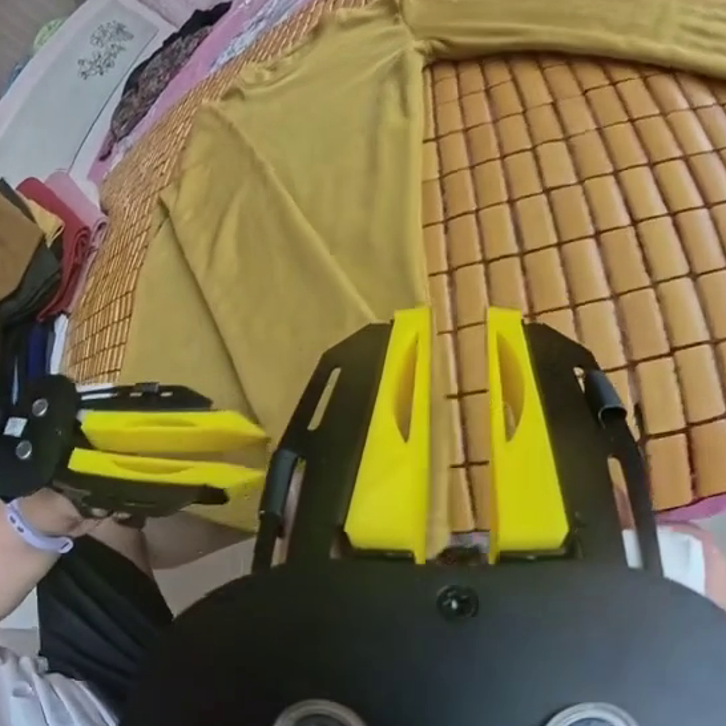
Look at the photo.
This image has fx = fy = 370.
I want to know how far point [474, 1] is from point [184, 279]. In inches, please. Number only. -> 18.4
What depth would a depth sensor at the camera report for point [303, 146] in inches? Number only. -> 14.3
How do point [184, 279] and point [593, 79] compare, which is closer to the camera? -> point [593, 79]
